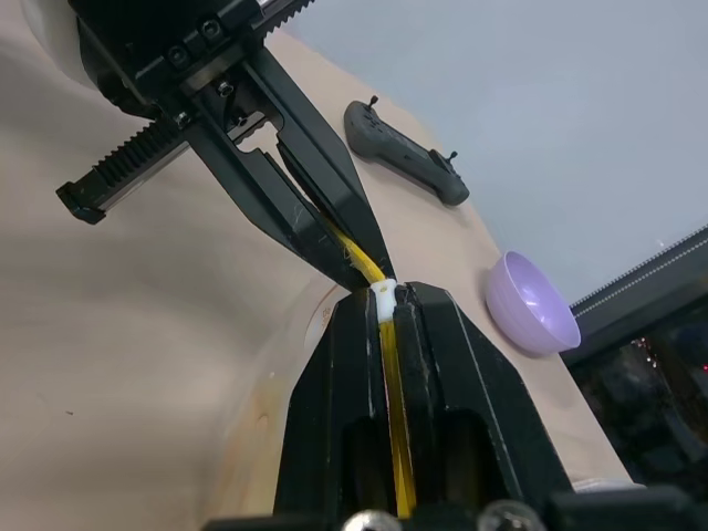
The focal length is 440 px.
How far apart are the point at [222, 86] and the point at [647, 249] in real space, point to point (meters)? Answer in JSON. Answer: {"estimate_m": 0.77}
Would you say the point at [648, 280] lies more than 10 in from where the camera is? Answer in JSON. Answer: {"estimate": true}
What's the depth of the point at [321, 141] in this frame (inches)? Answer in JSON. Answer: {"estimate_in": 5}
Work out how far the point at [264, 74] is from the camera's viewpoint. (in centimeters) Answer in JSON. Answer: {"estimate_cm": 12}
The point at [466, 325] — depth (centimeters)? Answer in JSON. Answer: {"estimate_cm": 7}
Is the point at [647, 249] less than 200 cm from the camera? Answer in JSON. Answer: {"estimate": true}
